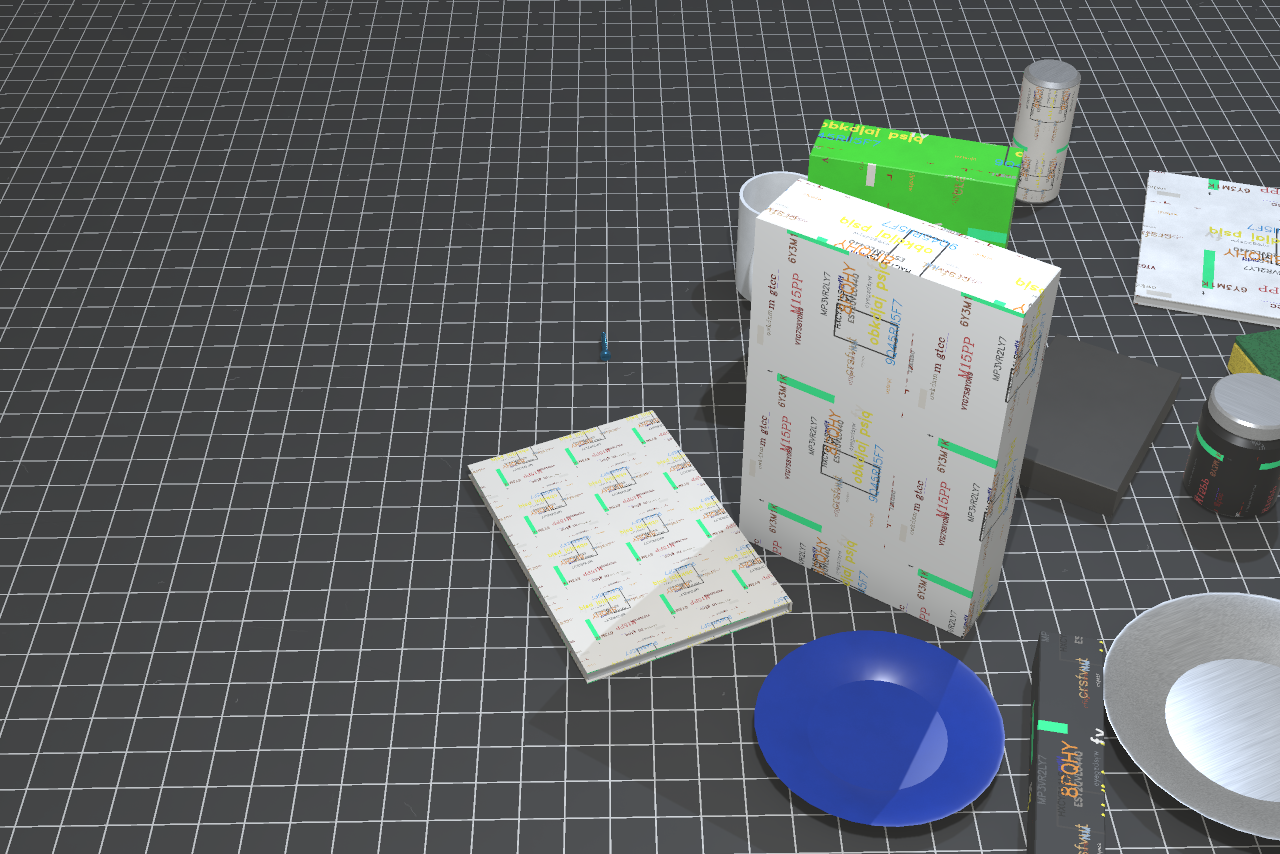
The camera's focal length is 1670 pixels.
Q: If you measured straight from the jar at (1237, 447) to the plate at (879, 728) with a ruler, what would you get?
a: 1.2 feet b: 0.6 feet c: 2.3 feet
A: a
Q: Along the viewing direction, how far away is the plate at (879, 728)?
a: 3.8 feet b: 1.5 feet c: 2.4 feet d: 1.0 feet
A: a
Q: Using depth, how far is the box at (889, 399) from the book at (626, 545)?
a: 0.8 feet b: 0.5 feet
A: a
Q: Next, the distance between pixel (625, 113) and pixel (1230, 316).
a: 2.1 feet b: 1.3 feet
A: a
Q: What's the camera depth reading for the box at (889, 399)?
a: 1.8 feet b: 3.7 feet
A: b
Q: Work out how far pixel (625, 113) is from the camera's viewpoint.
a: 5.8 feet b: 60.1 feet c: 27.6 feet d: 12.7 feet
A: a
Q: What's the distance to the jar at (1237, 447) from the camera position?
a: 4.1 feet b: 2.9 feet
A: a
